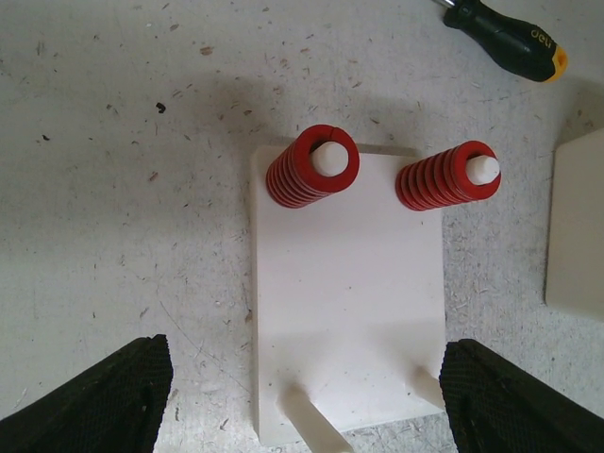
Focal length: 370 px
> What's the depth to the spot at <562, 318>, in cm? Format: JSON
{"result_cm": 28.5}
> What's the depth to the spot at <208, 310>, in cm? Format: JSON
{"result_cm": 19.7}
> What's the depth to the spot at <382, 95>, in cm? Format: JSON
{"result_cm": 24.1}
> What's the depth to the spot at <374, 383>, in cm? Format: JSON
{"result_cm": 21.2}
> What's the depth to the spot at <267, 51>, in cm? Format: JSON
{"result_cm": 21.6}
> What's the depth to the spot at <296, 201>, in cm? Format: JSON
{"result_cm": 18.4}
